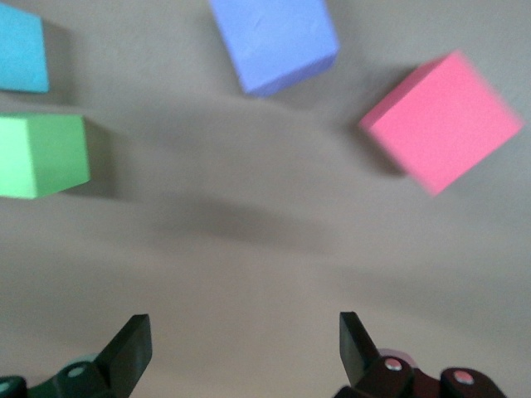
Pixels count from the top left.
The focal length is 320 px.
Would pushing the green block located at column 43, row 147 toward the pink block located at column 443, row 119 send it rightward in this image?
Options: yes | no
yes
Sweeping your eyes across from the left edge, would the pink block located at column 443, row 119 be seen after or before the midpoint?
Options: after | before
after
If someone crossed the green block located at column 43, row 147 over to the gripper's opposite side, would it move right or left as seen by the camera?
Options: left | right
right
